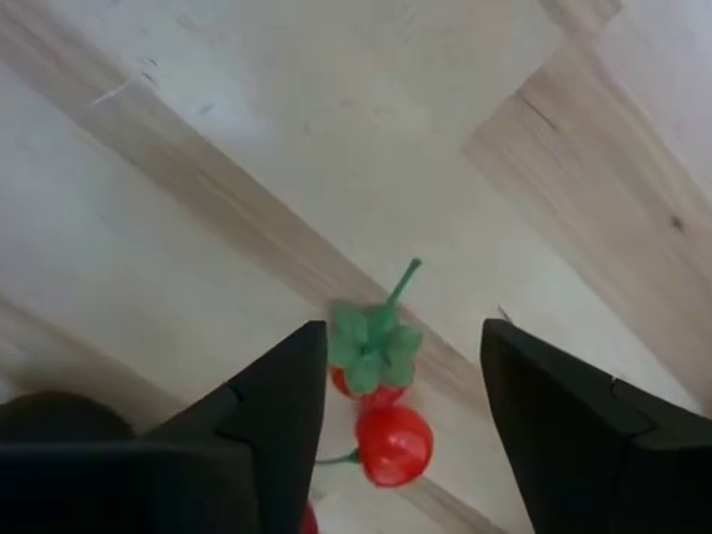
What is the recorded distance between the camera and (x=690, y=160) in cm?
13.9

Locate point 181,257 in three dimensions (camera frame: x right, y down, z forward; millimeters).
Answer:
(-50, -3, 139)

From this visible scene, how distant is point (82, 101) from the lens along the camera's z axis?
4.85 inches

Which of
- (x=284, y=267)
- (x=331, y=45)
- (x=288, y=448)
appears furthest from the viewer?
(x=284, y=267)

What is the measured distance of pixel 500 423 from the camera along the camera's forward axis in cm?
9.6

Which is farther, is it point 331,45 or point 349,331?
point 349,331

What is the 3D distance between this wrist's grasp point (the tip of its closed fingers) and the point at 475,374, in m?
0.06

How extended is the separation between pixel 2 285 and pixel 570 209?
0.545 feet

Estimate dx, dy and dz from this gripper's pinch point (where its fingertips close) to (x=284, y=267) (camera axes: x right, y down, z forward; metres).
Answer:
(-0.034, -0.018, 0.034)

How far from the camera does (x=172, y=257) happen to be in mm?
139

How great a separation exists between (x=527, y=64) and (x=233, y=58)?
0.251 ft

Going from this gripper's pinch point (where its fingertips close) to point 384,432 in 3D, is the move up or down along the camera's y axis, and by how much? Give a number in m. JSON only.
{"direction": "down", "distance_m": 0.034}

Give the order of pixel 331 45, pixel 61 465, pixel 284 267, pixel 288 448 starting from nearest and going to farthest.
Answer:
1. pixel 61 465
2. pixel 288 448
3. pixel 331 45
4. pixel 284 267

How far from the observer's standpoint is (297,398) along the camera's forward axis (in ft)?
0.26

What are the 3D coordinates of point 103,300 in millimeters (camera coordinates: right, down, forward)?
(-74, 10, 142)

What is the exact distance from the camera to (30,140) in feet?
0.41

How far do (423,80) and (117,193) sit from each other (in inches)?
3.44

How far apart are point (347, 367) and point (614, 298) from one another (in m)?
0.09

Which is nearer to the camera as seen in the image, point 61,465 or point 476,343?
point 61,465

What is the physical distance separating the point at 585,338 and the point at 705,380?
51mm

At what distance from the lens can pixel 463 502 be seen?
0.591 feet

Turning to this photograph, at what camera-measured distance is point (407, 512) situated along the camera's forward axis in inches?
7.08

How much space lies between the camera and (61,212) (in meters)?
0.13

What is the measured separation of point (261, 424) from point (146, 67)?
10.0cm

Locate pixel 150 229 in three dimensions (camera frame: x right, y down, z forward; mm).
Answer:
(-57, -11, 136)

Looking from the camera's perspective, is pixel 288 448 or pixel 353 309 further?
pixel 353 309

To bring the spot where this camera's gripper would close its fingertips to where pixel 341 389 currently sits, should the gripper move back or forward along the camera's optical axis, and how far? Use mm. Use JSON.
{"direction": "forward", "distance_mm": 46}
